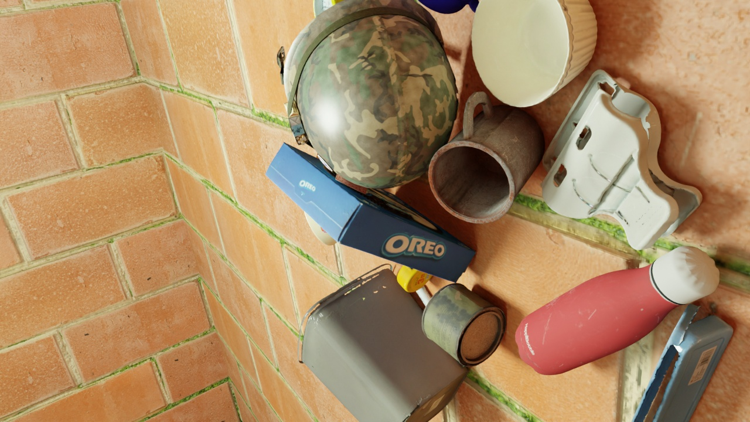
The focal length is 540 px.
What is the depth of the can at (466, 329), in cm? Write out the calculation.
Opposite edges: (416, 291), (498, 345)
Real size parallel to the image plane ≈ 13.4 cm
Size in the image = √((498 − 416)² + (345 − 291)²) = 98 px
Distance = focal length × real size ÷ size in the image = 540 × 13.4 ÷ 98 = 73.8 cm
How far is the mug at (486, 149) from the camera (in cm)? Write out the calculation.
Opposite edges: (518, 108), (454, 216)
Real size parallel to the image plane ≈ 12.9 cm
Size in the image = √((518 − 454)² + (216 − 108)²) = 126 px
Distance = focal length × real size ÷ size in the image = 540 × 12.9 ÷ 126 = 55.3 cm
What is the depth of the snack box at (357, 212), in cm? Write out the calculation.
Opposite edges: (265, 170), (467, 267)
Real size parallel to the image plane ≈ 30.1 cm
Size in the image = √((467 − 265)² + (267 − 170)²) = 224 px
Distance = focal length × real size ÷ size in the image = 540 × 30.1 ÷ 224 = 72.6 cm
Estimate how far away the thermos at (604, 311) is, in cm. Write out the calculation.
Opposite edges: (519, 357), (714, 260)
Real size parallel to the image plane ≈ 21.2 cm
Size in the image = √((714 − 519)² + (357 − 260)²) = 218 px
Distance = focal length × real size ÷ size in the image = 540 × 21.2 ÷ 218 = 52.5 cm
